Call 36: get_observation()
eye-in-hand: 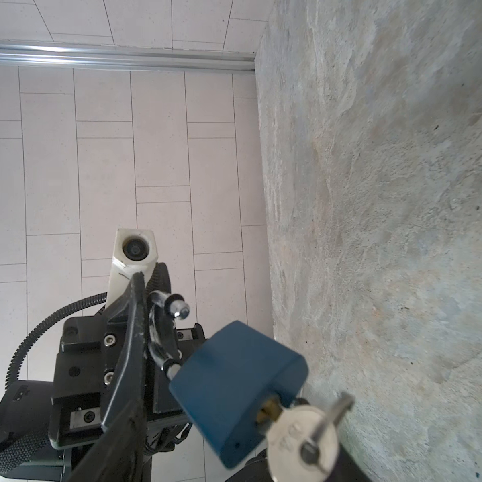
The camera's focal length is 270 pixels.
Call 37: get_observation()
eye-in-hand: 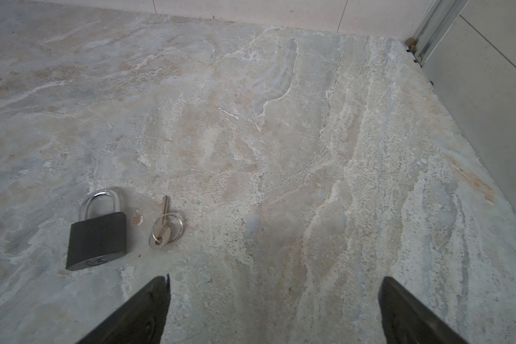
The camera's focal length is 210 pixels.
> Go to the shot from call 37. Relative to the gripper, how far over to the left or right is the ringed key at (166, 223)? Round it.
left 8 centimetres
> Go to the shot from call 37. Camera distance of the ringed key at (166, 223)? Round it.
16 centimetres
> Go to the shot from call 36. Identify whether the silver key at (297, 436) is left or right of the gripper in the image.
right
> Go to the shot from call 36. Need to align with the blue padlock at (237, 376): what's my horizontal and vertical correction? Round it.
right 1 centimetre, up 1 centimetre
